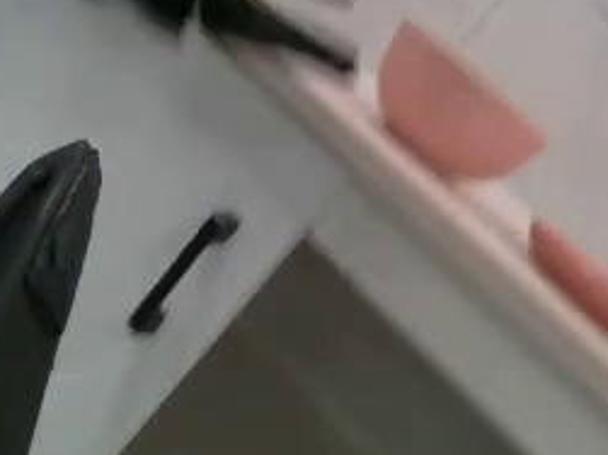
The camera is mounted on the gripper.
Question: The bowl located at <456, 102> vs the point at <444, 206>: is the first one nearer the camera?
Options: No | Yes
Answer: No

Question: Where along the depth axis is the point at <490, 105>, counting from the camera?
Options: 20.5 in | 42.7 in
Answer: 20.5 in

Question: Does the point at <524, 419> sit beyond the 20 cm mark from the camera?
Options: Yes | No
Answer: Yes

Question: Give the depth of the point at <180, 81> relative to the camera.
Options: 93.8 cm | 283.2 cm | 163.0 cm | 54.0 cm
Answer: 54.0 cm

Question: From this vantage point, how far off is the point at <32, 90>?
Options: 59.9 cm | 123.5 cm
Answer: 59.9 cm

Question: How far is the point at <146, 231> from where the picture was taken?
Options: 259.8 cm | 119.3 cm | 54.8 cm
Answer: 54.8 cm

